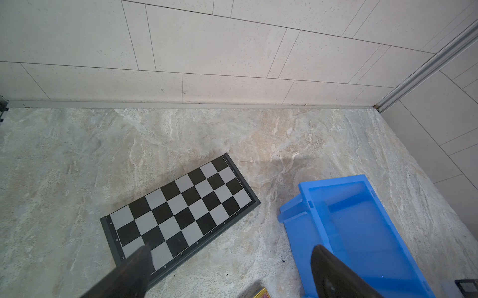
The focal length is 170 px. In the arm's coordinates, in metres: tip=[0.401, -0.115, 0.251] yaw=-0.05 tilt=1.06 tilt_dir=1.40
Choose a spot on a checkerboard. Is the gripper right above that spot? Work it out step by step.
Checkerboard: at (171, 219)
Spot straight below the gripper: (201, 266)
Offset right in the picture ≈ -0.057 m
Offset up in the picture ≈ 0.061 m
Picture right, in the arm's axes = (cos(yaw), sin(yaw)) = (cos(-0.05), sin(-0.05)) = (0.999, -0.050)
Picture up, in the arm's axes = (-sin(yaw), cos(yaw)) = (0.050, 0.999)
Move = offset right × picture right + offset up × picture up = -0.057 × (0.999, -0.050) + 0.061 × (0.050, 0.999) = (-0.054, 0.064) m
Goal = tip + move = (0.401, -0.115) + (-0.054, 0.064) = (0.347, -0.051) m
Distance to move = √((-0.054)² + 0.064²) = 0.084 m
Lined up (within 0.02 m)? 0.084 ≥ 0.02, so no
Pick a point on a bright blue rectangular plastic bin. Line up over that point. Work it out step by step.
Bright blue rectangular plastic bin: at (336, 215)
Spot straight below the gripper: (201, 266)
Offset right in the picture ≈ 0.291 m
Offset up in the picture ≈ 0.089 m
Picture right, in the arm's axes = (cos(yaw), sin(yaw)) = (cos(-0.05), sin(-0.05)) = (0.999, -0.050)
Picture up, in the arm's axes = (-sin(yaw), cos(yaw)) = (0.050, 0.999)
Move = offset right × picture right + offset up × picture up = 0.291 × (0.999, -0.050) + 0.089 × (0.050, 0.999) = (0.295, 0.074) m
Goal = tip + move = (0.401, -0.115) + (0.295, 0.074) = (0.696, -0.041) m
Distance to move = √(0.295² + 0.074²) = 0.304 m
Lined up to begin with (within 0.02 m)? 0.304 ≥ 0.02, so no
